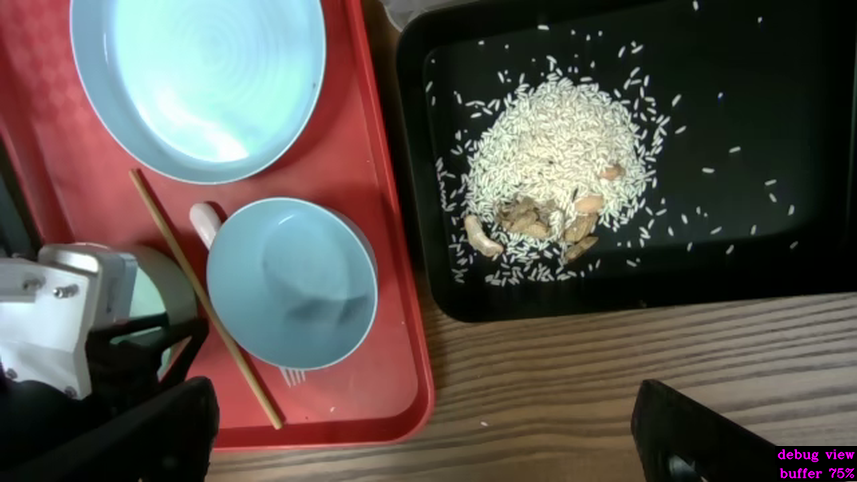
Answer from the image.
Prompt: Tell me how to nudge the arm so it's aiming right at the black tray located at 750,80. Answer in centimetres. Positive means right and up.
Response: +19.2, +5.1

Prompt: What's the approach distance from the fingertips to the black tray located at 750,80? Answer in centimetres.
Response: 20.0

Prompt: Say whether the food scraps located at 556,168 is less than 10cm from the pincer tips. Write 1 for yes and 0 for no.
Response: 0

